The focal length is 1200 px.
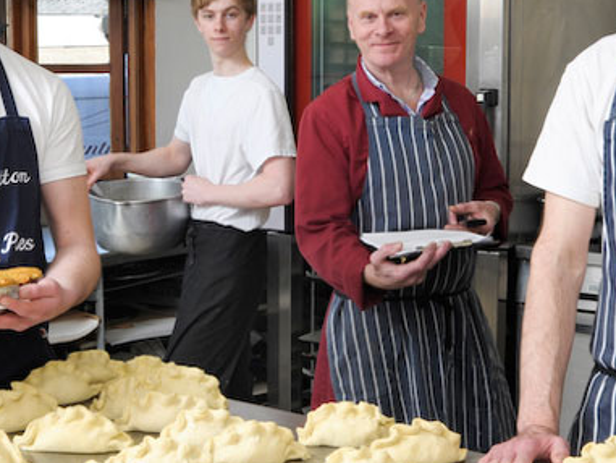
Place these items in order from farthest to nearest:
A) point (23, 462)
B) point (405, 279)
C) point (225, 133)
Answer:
point (225, 133) → point (405, 279) → point (23, 462)

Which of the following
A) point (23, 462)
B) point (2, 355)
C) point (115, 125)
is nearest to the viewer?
point (23, 462)

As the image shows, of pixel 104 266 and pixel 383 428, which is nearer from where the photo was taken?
pixel 383 428

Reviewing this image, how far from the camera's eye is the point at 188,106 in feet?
13.1

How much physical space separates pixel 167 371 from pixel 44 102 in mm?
500

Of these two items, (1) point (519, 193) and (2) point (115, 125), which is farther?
(2) point (115, 125)

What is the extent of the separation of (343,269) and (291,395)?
5.75ft

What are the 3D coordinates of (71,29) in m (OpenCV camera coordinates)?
(-0.97, -0.83, 4.90)

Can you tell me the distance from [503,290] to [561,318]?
1816 millimetres

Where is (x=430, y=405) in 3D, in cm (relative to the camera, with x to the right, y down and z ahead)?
(27, 38, 264)

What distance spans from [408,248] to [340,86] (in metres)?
0.49

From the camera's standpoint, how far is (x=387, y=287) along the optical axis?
2.57m

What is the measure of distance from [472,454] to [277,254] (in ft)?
8.08

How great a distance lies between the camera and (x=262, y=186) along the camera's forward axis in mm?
3656

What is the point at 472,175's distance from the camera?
111 inches

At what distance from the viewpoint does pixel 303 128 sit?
2757mm

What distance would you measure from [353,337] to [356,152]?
41 cm

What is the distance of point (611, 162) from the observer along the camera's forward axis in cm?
181

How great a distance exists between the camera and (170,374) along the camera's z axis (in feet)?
6.44

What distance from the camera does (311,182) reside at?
2.69m

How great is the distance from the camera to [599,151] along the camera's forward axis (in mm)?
1837

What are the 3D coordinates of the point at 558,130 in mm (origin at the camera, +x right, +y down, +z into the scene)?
(393, -159, 1875)

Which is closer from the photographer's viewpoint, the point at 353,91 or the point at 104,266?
the point at 353,91
